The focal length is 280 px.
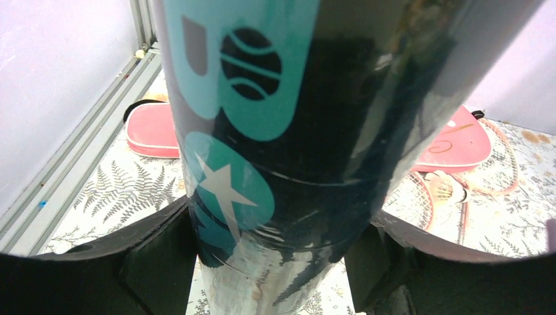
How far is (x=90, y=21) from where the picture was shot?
464 mm

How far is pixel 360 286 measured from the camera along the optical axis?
118mm

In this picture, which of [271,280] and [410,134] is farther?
[271,280]

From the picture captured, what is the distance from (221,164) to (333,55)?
0.04m

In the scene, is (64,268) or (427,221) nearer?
(64,268)

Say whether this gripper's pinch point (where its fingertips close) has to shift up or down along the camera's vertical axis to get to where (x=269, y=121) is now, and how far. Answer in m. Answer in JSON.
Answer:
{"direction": "up", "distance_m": 0.027}

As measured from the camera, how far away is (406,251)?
7.7 cm

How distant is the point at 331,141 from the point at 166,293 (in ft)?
0.27

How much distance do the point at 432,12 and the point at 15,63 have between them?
0.48 m

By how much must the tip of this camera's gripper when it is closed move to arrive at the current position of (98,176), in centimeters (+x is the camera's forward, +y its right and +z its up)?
(25.3, -25.8, -0.4)

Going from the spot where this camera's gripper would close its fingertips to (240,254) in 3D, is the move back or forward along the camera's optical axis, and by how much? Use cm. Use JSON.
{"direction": "back", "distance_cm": 5.3}

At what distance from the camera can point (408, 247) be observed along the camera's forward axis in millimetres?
77

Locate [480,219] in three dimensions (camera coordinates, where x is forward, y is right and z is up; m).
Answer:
(0.489, 0.352, -0.103)

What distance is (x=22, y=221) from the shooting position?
1.185ft

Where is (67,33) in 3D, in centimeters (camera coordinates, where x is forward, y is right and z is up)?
(42.5, -32.2, 19.4)

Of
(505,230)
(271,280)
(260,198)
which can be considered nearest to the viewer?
(260,198)

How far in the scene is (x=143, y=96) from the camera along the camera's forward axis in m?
0.52

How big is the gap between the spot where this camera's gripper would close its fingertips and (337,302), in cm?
28.0

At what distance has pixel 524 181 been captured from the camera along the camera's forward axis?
1.878 feet

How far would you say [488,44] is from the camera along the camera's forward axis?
1.94 inches

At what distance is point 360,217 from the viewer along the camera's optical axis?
85 mm

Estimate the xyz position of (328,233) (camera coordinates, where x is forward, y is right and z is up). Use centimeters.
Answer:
(8.4, 1.5, -2.2)

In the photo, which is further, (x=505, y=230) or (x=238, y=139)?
(x=505, y=230)

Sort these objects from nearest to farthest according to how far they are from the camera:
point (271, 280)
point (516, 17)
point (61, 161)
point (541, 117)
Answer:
point (516, 17) < point (271, 280) < point (61, 161) < point (541, 117)

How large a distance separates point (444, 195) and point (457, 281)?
1.694 ft

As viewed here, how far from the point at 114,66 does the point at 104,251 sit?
23.96 inches
